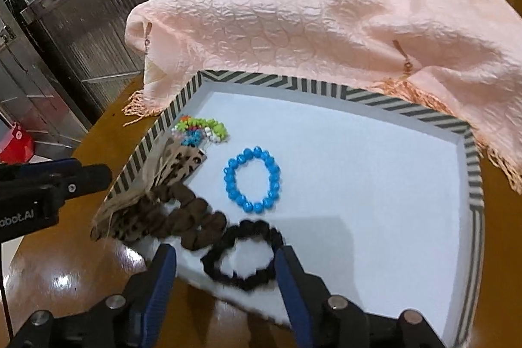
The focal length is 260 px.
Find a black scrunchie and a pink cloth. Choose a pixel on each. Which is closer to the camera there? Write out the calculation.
Black scrunchie: at (245, 230), depth ≈ 21.7 cm
Pink cloth: at (331, 4), depth ≈ 24.1 cm
Compare the depths: 21.7 < 24.1
Closer to the camera: black scrunchie
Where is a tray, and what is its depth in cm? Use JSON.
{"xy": [379, 210], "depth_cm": 20.0}
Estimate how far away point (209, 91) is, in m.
0.336
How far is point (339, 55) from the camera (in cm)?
28.6
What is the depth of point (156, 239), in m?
0.240
